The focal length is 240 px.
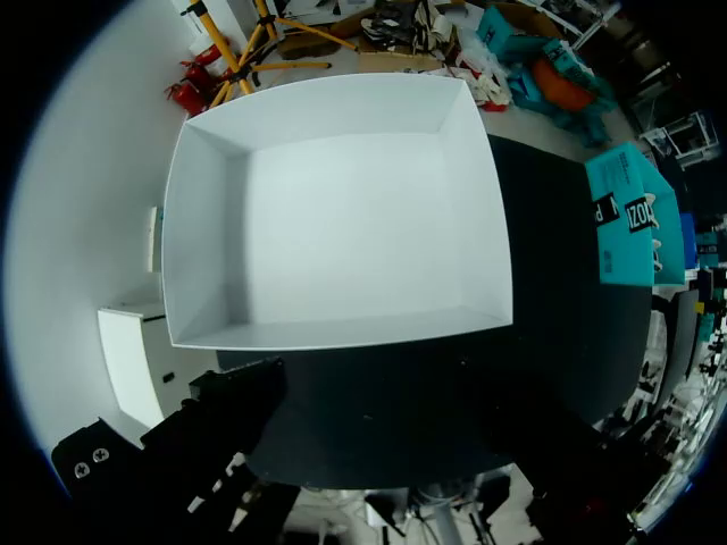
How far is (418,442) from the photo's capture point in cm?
35.1

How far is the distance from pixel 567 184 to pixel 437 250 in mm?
350

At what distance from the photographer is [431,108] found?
10.48 inches

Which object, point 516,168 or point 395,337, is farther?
point 516,168

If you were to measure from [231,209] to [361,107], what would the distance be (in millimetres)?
259

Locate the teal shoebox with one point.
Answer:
(636, 217)

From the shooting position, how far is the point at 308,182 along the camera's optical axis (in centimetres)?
33.7

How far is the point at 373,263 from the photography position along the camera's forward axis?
1.122ft

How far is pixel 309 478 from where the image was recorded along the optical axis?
1.144 ft

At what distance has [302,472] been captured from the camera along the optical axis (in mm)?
348

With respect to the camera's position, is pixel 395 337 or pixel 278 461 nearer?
pixel 395 337

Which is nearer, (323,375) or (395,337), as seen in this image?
(395,337)

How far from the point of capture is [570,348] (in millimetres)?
356

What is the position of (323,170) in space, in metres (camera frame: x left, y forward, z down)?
(0.079, 0.337, -0.170)

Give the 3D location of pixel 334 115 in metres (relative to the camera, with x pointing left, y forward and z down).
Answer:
(0.056, 0.276, -0.234)

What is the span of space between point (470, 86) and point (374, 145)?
1.254m

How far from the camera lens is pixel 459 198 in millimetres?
307

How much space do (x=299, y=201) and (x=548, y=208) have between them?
44.1 centimetres
